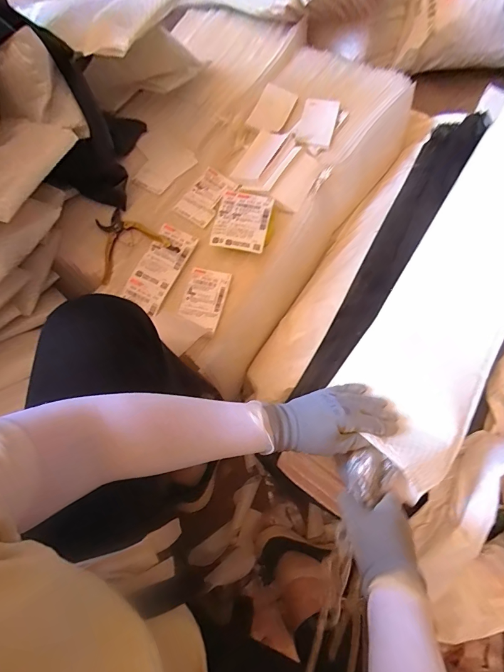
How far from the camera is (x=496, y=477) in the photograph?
479 millimetres

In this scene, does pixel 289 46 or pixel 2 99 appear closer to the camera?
pixel 2 99

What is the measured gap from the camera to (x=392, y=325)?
57.4 cm

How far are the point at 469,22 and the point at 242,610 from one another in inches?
56.49

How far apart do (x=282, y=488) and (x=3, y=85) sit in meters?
0.813

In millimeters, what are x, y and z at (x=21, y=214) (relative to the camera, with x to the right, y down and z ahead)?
(-349, -175, 581)

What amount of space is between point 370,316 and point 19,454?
20.21 inches

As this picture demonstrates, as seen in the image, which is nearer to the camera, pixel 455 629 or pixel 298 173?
pixel 455 629

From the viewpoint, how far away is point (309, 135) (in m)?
0.856

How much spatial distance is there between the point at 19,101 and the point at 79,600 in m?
0.713

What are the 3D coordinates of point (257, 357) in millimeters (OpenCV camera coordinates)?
(13, 50, 715)

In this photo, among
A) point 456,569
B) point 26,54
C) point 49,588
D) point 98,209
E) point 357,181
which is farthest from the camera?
point 357,181

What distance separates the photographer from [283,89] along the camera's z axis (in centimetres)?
90.2

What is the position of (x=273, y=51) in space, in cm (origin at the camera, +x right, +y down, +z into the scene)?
(5.2, -64.5, 94.7)

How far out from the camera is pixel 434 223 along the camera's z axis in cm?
63.8

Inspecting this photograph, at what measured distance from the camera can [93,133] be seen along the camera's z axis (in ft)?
2.263

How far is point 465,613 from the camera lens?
506 millimetres

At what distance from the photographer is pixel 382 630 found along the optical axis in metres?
0.274

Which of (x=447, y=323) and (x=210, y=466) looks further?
(x=210, y=466)

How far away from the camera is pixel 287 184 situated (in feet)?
2.555

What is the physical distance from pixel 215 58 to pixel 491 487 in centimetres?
106.2

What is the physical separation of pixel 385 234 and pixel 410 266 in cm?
14.1

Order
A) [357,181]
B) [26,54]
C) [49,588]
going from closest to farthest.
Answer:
[49,588]
[26,54]
[357,181]
